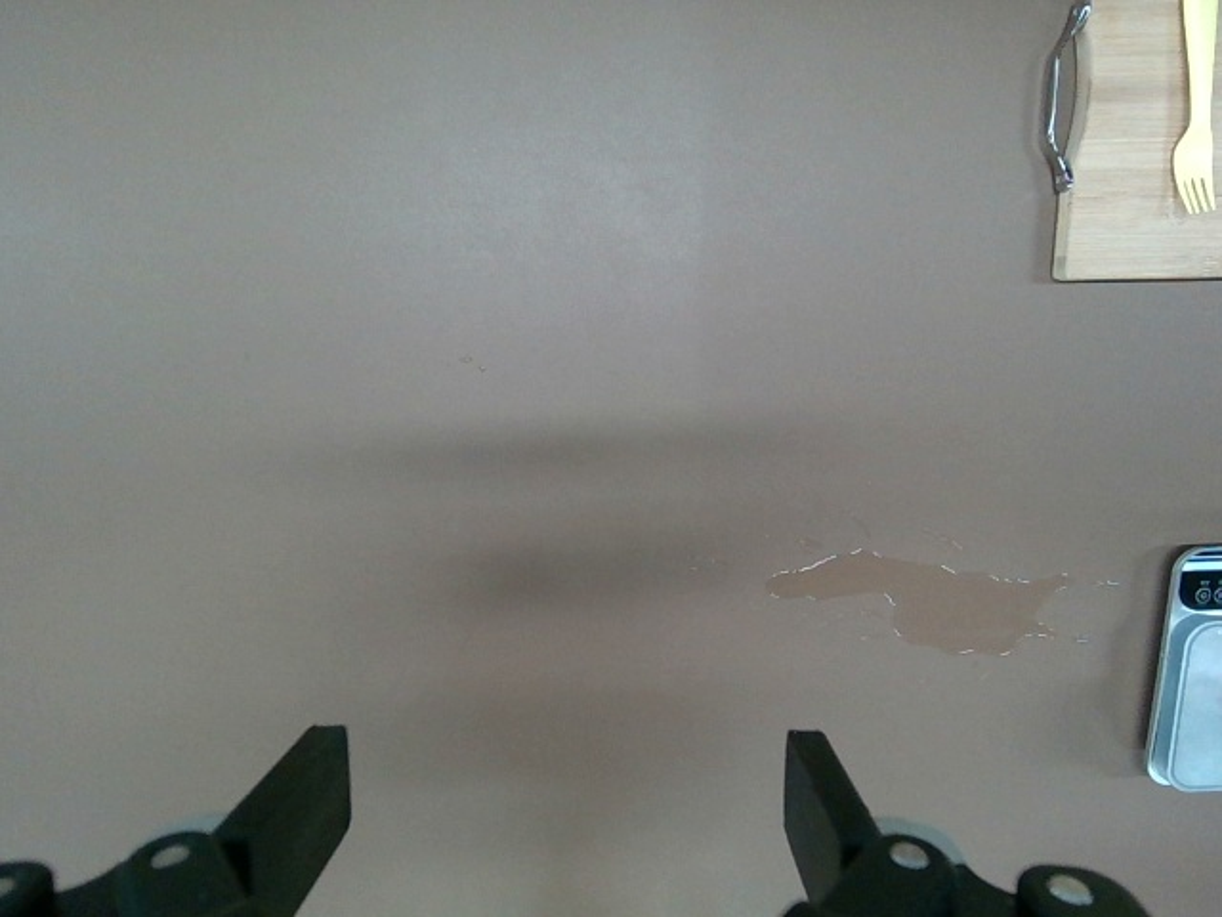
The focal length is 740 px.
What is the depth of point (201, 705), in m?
0.57
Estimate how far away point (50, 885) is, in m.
0.10
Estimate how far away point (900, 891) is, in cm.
9.7
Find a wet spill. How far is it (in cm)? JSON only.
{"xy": [948, 610], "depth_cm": 57.6}
